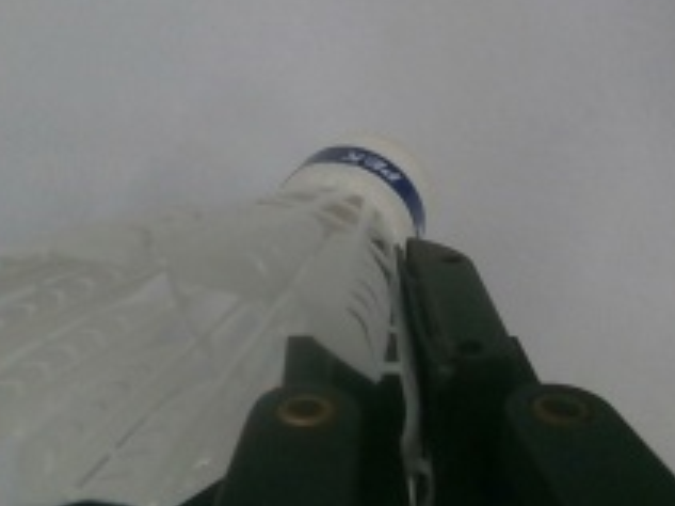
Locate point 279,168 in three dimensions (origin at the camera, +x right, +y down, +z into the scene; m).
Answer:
(-0.014, -0.020, 0.163)

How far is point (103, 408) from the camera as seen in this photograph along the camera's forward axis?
0.399 ft

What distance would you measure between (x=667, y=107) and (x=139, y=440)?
0.592ft

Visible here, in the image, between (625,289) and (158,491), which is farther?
(625,289)

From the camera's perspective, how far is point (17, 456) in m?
0.115

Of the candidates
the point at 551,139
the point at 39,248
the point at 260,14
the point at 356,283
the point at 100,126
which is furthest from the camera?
the point at 551,139

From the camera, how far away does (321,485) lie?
0.206ft

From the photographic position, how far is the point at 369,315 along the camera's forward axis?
0.326ft

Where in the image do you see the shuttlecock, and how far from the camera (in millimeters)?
[289,248], 131 millimeters

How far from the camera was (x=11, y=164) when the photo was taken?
5.59 inches

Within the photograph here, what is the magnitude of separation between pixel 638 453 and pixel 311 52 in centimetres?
13.4

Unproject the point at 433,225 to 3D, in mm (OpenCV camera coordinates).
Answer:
(24, -7, 173)

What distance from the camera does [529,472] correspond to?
0.216 ft

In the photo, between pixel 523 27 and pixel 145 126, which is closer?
pixel 145 126

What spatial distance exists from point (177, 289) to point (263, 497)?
8.1 cm

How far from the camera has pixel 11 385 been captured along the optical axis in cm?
11.3

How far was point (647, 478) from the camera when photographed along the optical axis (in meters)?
0.062
